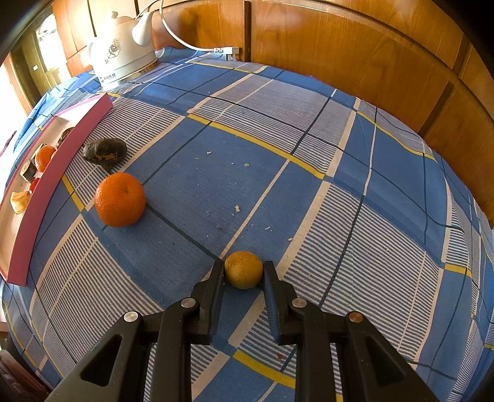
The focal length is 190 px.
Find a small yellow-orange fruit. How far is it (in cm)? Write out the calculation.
Location: (244, 270)
Edges: (243, 250), (243, 289)
Size in the image = 289 - 250 = 39 px
Real size ~ 2.4 cm
Depth = focal length * real size / size in the image = 190 * 2.4 / 39 = 11.7 cm
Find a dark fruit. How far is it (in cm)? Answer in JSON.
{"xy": [105, 151], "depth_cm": 13.2}
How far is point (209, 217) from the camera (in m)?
0.140
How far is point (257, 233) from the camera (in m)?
0.135
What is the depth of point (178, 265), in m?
0.123
